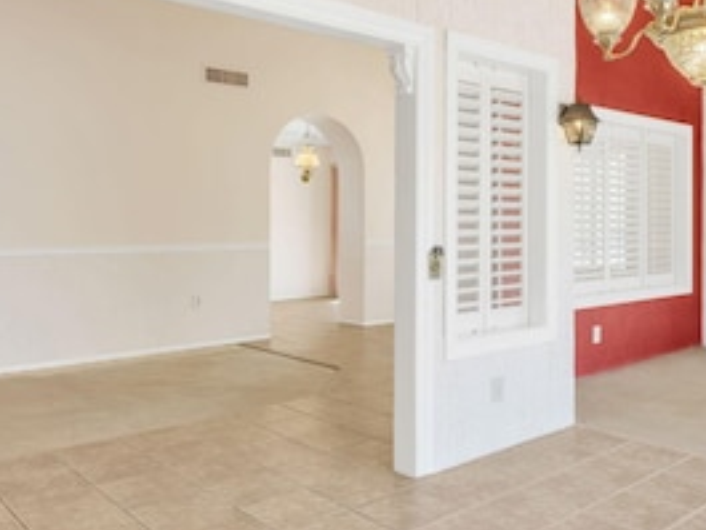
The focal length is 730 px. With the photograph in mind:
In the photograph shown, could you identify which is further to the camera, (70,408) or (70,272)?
(70,272)

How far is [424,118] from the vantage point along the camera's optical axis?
3573 mm

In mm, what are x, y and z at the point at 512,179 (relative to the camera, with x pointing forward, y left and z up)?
(4146, -947, 507)

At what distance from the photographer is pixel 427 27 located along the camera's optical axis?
3.55m

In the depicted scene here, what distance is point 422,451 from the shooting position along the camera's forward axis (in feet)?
12.1

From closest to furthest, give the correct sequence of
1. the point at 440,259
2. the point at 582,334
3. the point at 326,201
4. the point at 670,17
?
1. the point at 670,17
2. the point at 440,259
3. the point at 582,334
4. the point at 326,201

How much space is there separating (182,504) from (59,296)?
11.9ft

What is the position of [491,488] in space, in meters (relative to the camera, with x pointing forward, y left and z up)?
(3.53, -0.68, -1.06)

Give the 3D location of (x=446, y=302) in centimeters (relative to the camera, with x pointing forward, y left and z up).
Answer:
(373, -49, -18)

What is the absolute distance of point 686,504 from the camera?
327 cm

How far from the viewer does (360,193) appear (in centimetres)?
869

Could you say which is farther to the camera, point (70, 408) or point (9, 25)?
point (9, 25)

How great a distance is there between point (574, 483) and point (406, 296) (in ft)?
4.03

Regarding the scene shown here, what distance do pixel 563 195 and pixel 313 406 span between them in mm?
2213

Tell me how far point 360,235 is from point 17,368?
3.81 meters

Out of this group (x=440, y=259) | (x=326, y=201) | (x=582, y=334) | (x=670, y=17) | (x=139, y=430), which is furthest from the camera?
(x=326, y=201)

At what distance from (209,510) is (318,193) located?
9.02 m

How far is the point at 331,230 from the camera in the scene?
1225cm

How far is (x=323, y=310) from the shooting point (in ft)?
33.1

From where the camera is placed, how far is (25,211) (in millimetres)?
6390

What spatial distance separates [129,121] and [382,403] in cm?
359

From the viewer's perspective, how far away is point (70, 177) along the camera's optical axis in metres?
6.57
